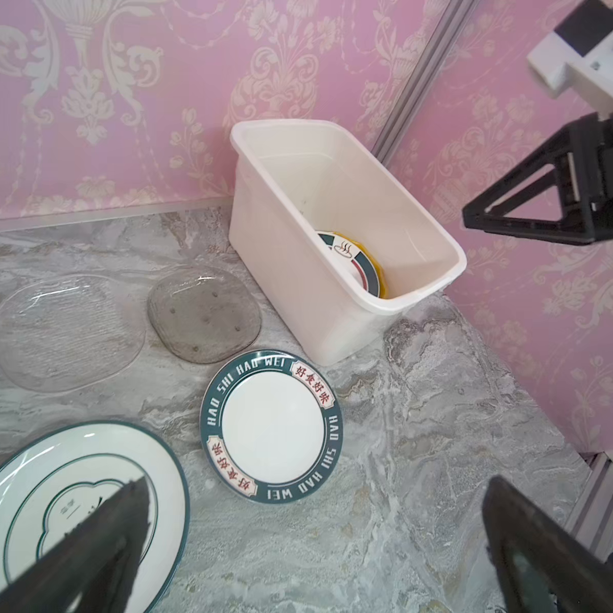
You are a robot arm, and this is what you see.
Operator: How far do I need to slide sideways to line up with the HAO SHI HAO WEI plate at (270, 409)? Round it. Use a full sentence.
Robot: Laterally, the HAO SHI HAO WEI plate at (270, 409) lies away from the gripper tips by 0.06 m to the left.
Operator: How far forward, along the gripper's axis, is the HAO SHI HAO WEI plate at (270, 409) from the tips of the jaws? Round it. Use a full sentence.
Robot: Measured along the approach axis, the fingertips are short of the HAO SHI HAO WEI plate at (270, 409) by 0.28 m.
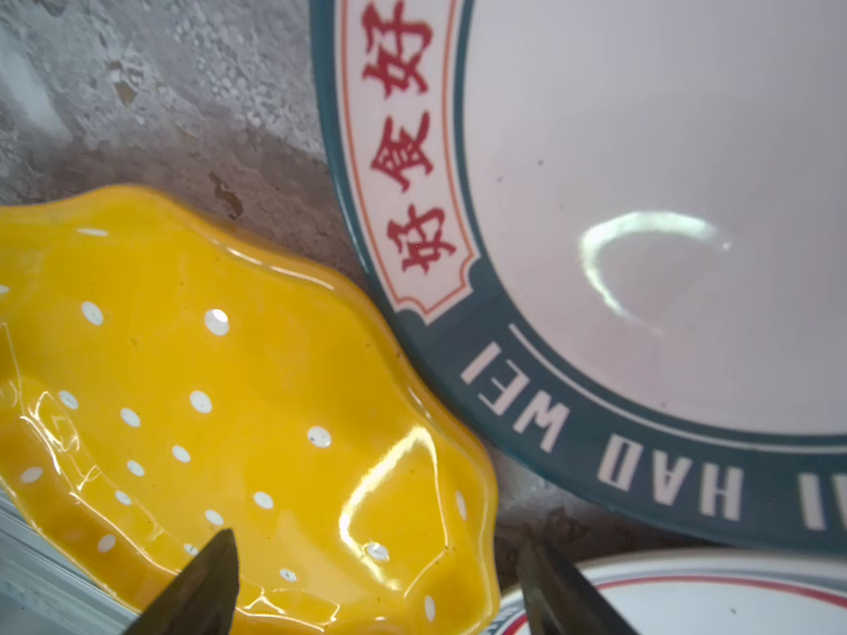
Operator: How far do I need to slide sideways to line up with the yellow plate at (185, 387)? Round it. Use a full sentence.
Robot: Laterally, the yellow plate at (185, 387) lies away from the gripper tips by 0.06 m to the left.
Operator: How far forward, along the gripper's axis, is the yellow plate at (185, 387) from the tips of the jaws? Round it. Use a full sentence.
Robot: Measured along the approach axis, the fingertips are short of the yellow plate at (185, 387) by 0.04 m.
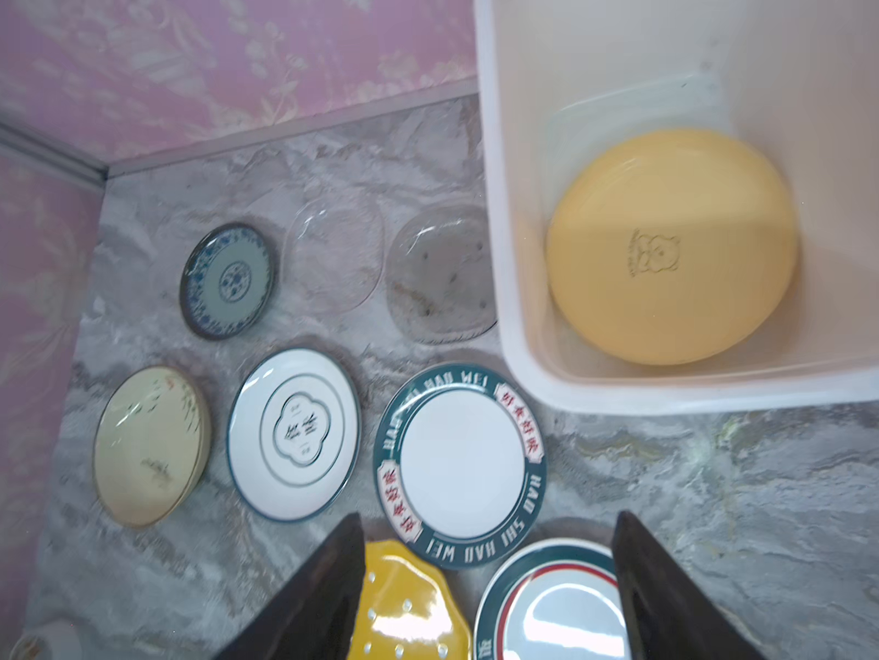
Operator: How far do I need to slide sideways to line up with the lettered plate at (459, 450)? Round it. Use a full sentence.
Robot: Laterally, the lettered plate at (459, 450) lies away from the gripper tips by 0.03 m to the left.
Operator: How far forward, along the gripper's axis, is the lettered plate at (459, 450) from the tips of the jaws? Round it. Use a full sentence.
Robot: Measured along the approach axis, the fingertips are short of the lettered plate at (459, 450) by 0.22 m.
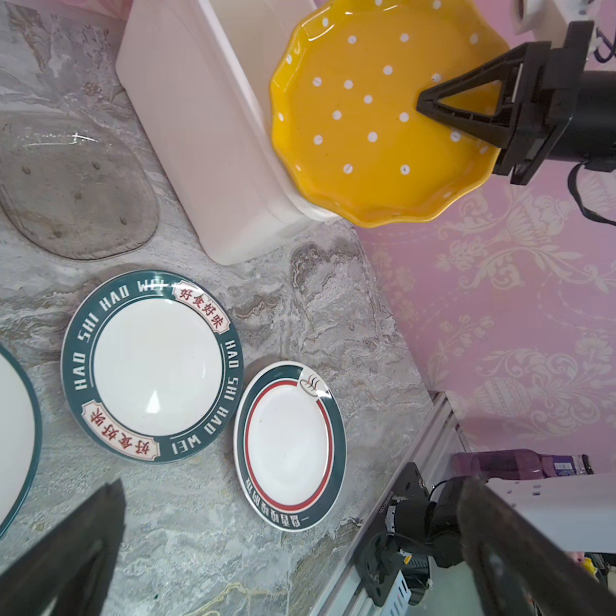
Operator: How far do I need to slide sideways to line up with the white plastic bin at (201, 50)? Round it. Use a full sentence.
Robot: Laterally, the white plastic bin at (201, 50) lies away from the gripper tips by 0.08 m to the left.
Operator: How far forward, along the gripper's axis, is the lettered plate at (291, 447) from the tips of the jaws? Round it. Use a full sentence.
Robot: Measured along the approach axis, the fingertips are short of the lettered plate at (291, 447) by 0.25 m.
